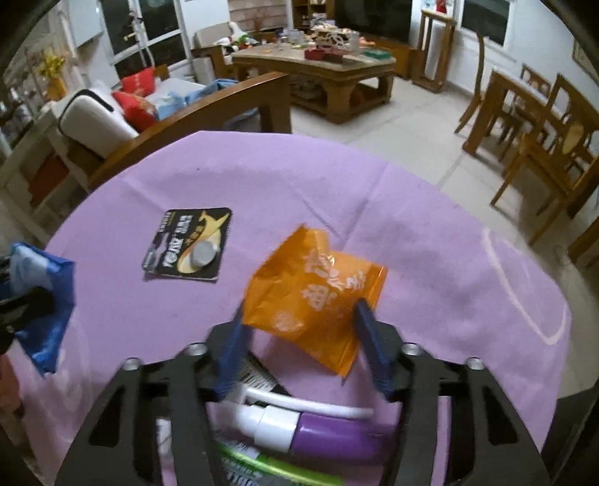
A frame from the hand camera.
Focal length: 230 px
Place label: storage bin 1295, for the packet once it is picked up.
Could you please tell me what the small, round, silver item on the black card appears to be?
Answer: A button cell battery
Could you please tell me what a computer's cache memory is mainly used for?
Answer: Fast access to frequently used data
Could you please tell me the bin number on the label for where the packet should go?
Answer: The packet should go in storage bin 1295.
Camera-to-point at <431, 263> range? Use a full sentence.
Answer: The depth of the point at <431, 263> is 0.158 m.
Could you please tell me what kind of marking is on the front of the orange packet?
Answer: White printed characters
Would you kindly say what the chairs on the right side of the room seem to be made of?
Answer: Wood
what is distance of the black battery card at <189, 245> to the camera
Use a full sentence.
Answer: The distance from the camera to the black battery card at <189, 245> comes out to 0.173 m.
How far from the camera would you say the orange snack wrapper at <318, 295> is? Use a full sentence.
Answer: The orange snack wrapper at <318, 295> sits 0.118 m from the camera.
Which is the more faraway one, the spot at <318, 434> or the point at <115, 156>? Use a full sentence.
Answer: Out of the spot at <318, 434> and the point at <115, 156>, the one further from the camera is the point at <115, 156>.
